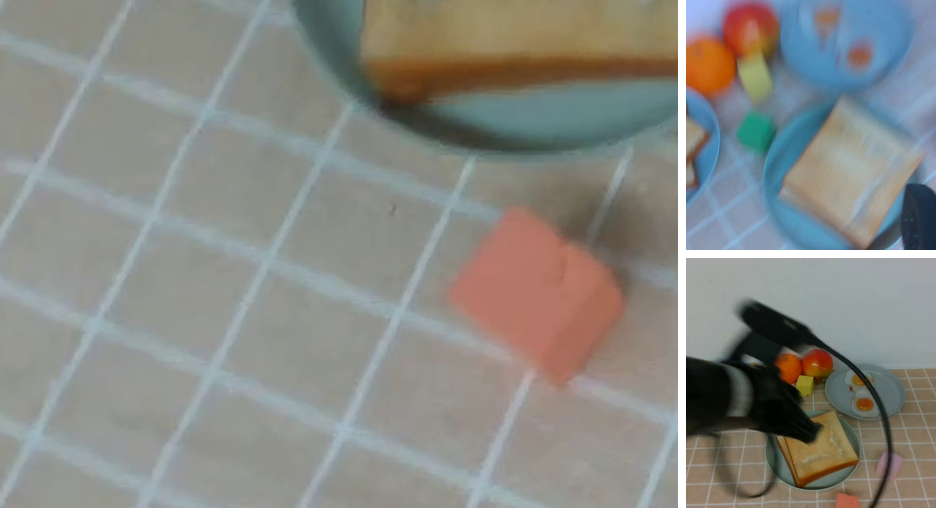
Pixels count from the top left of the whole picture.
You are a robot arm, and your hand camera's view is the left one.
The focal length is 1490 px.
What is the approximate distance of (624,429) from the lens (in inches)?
17.70

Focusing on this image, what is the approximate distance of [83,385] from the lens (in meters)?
0.522

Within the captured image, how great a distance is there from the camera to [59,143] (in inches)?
22.13

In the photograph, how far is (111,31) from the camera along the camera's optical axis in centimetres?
57.4

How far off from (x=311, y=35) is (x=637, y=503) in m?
0.191

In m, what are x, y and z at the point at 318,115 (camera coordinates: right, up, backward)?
(-0.007, 0.048, -0.530)

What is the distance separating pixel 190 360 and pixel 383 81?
114 mm

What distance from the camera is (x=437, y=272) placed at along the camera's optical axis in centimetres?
49.1

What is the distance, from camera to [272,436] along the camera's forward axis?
0.491 metres

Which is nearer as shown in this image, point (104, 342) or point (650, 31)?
point (650, 31)

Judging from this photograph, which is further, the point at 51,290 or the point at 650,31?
the point at 51,290

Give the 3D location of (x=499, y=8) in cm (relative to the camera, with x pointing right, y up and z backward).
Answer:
(5.0, 7.7, -46.4)

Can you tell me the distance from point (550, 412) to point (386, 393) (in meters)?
0.055

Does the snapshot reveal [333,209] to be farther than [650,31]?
Yes

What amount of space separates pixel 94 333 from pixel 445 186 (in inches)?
5.10

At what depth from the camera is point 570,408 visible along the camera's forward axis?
458mm

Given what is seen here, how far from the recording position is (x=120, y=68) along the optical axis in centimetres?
56.6
